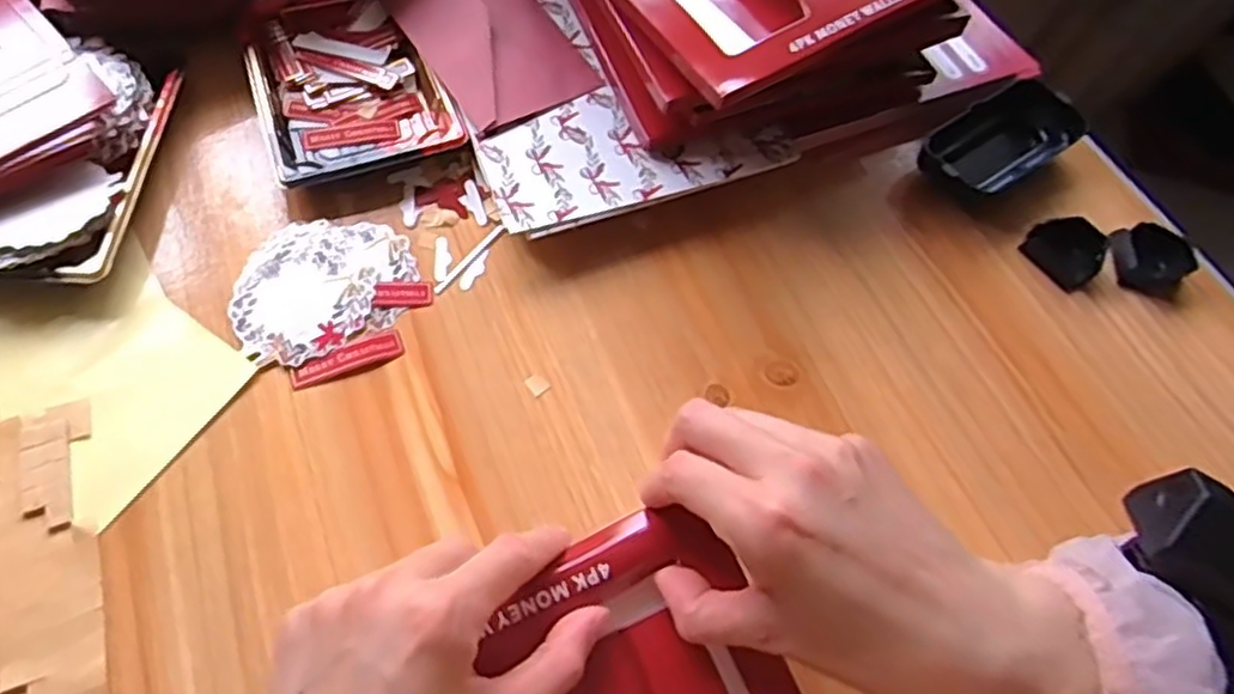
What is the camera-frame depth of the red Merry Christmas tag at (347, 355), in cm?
40.6
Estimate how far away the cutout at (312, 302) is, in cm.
43.0
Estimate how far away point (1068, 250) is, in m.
0.445
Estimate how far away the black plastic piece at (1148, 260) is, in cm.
45.6
